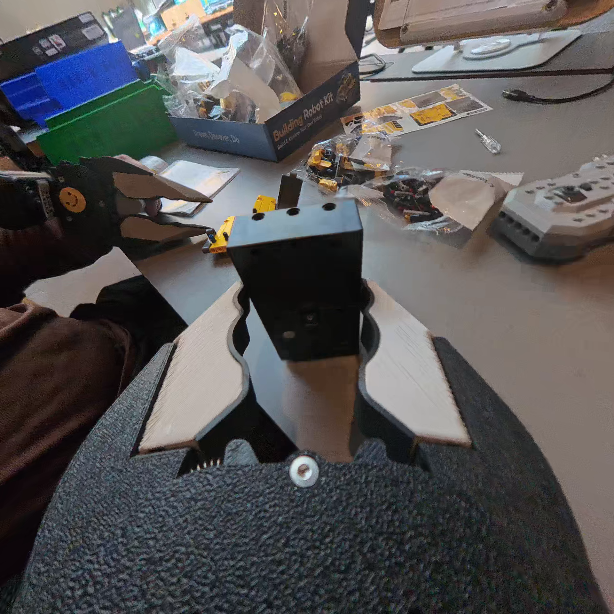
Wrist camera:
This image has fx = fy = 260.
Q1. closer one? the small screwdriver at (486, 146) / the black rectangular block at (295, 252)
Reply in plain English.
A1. Out of the small screwdriver at (486, 146) and the black rectangular block at (295, 252), closest to the camera is the black rectangular block.

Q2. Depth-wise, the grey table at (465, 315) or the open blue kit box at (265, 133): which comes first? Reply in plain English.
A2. Of the grey table at (465, 315) and the open blue kit box at (265, 133), nearest the camera position is the grey table.

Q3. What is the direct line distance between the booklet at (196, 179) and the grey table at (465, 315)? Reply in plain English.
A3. The distance of the booklet at (196, 179) from the grey table at (465, 315) is about 45.0 centimeters.

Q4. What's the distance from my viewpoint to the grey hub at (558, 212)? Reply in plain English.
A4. The photo places the grey hub at (558, 212) at a depth of 17.3 centimeters.

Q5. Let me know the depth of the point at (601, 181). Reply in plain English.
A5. As far as I can tell, the point at (601, 181) is 17.7 centimeters from the camera.

